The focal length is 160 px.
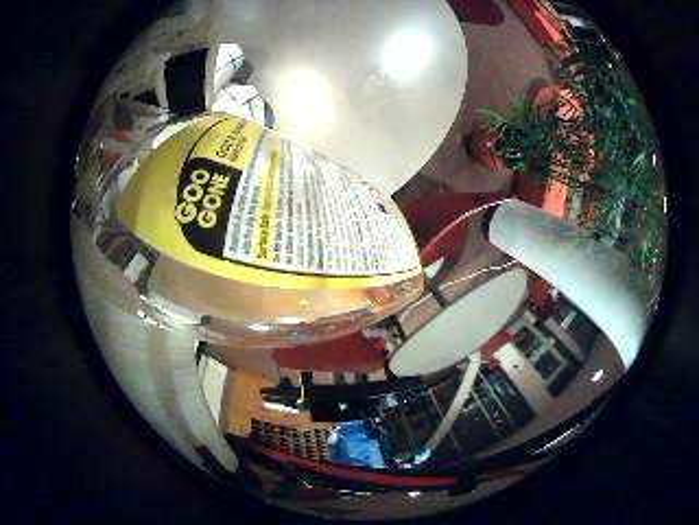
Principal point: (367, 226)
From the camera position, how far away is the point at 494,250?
6.452 feet

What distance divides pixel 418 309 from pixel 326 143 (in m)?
2.26

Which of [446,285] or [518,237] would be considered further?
[446,285]

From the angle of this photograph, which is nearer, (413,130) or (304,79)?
(304,79)

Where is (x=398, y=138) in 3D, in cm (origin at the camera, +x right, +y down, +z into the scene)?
(5.4, -16.1, 30.1)

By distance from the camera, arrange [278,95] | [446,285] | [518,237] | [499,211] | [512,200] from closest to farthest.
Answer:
[278,95] → [512,200] → [518,237] → [499,211] → [446,285]

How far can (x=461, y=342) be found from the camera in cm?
79.9

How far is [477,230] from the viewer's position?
167.4 cm

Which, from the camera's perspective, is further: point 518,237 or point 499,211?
point 499,211

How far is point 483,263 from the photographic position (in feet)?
6.53

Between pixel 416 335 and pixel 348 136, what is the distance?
2.477ft

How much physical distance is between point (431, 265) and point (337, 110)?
49.06 inches

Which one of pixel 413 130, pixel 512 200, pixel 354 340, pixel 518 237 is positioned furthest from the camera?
pixel 518 237

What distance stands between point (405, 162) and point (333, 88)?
7.89 inches

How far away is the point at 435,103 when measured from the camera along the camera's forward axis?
0.941 ft

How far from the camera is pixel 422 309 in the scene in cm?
200.0

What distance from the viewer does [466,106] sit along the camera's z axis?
40.97 inches

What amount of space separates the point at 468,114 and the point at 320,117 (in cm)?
139.4

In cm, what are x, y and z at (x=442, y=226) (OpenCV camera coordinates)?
(18.6, 1.6, 40.7)

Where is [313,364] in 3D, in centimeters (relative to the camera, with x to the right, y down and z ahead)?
(-19.8, 49.2, 42.5)

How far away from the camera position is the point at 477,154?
42.19 inches

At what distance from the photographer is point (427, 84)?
0.880 feet

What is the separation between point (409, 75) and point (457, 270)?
2.07 metres
